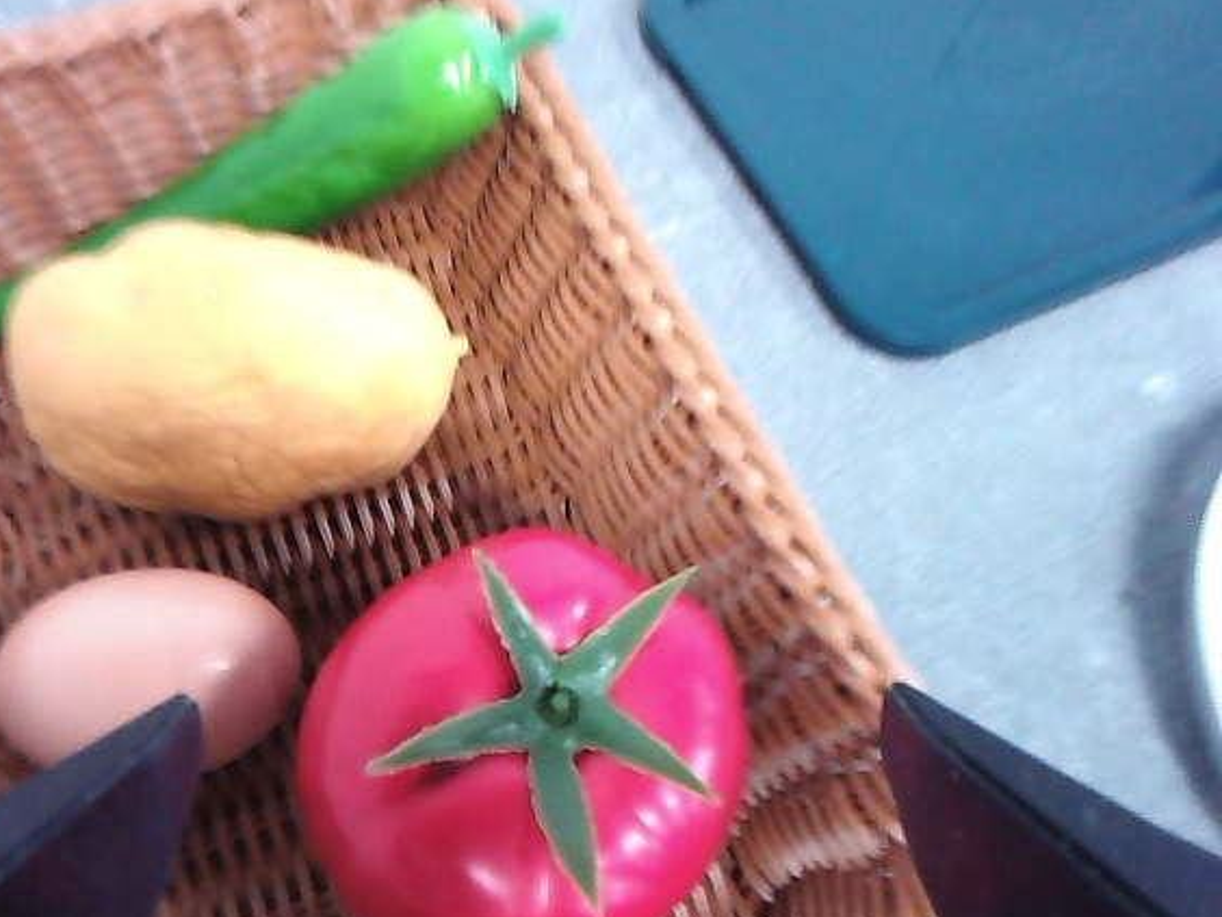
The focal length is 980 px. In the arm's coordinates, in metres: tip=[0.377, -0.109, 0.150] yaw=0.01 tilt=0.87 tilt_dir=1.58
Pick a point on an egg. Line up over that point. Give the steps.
Egg: at (141, 662)
Where the gripper would land: (552, 784)
Offset right in the image: about -0.081 m
Offset up in the image: about 0.030 m
Image right, in the arm's axes = (cos(yaw), sin(yaw)) = (cos(0.01), sin(0.01)) = (1.000, 0.010)
Image up, in the arm's axes = (-sin(yaw), cos(yaw)) = (-0.010, 1.000)
Move = offset right * image right + offset up * image up = -0.081 * (1.000, 0.010) + 0.030 * (-0.010, 1.000) = (-0.081, 0.029) m
New position = tip + move = (0.377, -0.109) + (-0.081, 0.029) = (0.296, -0.080) m
Distance to move = sqrt((-0.081)^2 + 0.029^2) = 0.086 m
Lined up to begin with (within 0.02 m)? 0.086 >= 0.02, so no
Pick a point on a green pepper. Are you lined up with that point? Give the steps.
Green pepper: at (315, 141)
Where the gripper would land: (552, 784)
Offset right in the image: about -0.057 m
Offset up in the image: about 0.157 m
Image right, in the arm's axes = (cos(yaw), sin(yaw)) = (cos(0.01), sin(0.01)) = (1.000, 0.010)
Image up, in the arm's axes = (-sin(yaw), cos(yaw)) = (-0.010, 1.000)
Move = offset right * image right + offset up * image up = -0.057 * (1.000, 0.010) + 0.157 * (-0.010, 1.000) = (-0.059, 0.156) m
New position = tip + move = (0.377, -0.109) + (-0.059, 0.156) = (0.318, 0.047) m
Distance to move = sqrt((-0.059)^2 + 0.156^2) = 0.167 m
Lined up (within 0.02 m)? 0.167 >= 0.02, so no
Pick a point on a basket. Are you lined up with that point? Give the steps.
Basket: at (703, 393)
Where the gripper would land: (552, 784)
Offset right in the image: about 0.032 m
Offset up in the image: about 0.084 m
Image right, in the arm's axes = (cos(yaw), sin(yaw)) = (cos(0.01), sin(0.01)) = (1.000, 0.010)
Image up, in the arm's axes = (-sin(yaw), cos(yaw)) = (-0.010, 1.000)
Move = offset right * image right + offset up * image up = 0.032 * (1.000, 0.010) + 0.084 * (-0.010, 1.000) = (0.031, 0.084) m
New position = tip + move = (0.377, -0.109) + (0.031, 0.084) = (0.408, -0.025) m
Distance to move = sqrt(0.031^2 + 0.084^2) = 0.090 m
Lined up (within 0.02 m)? 0.090 >= 0.02, so no
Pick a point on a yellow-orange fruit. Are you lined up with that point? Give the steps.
Yellow-orange fruit: at (228, 373)
Where the gripper would land: (552, 784)
Offset right in the image: about -0.066 m
Offset up in the image: about 0.084 m
Image right, in the arm's axes = (cos(yaw), sin(yaw)) = (cos(0.01), sin(0.01)) = (1.000, 0.010)
Image up, in the arm's axes = (-sin(yaw), cos(yaw)) = (-0.010, 1.000)
Move = offset right * image right + offset up * image up = -0.066 * (1.000, 0.010) + 0.084 * (-0.010, 1.000) = (-0.067, 0.083) m
New position = tip + move = (0.377, -0.109) + (-0.067, 0.083) = (0.310, -0.026) m
Distance to move = sqrt((-0.067)^2 + 0.083^2) = 0.107 m
Lined up (within 0.02 m)? 0.107 >= 0.02, so no
